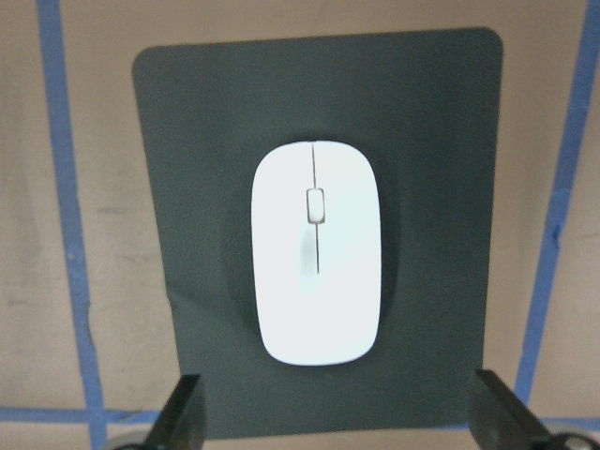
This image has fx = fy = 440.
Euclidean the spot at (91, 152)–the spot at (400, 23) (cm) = 15.2
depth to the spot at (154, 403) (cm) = 24.1
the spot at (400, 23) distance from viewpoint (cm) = 19.1
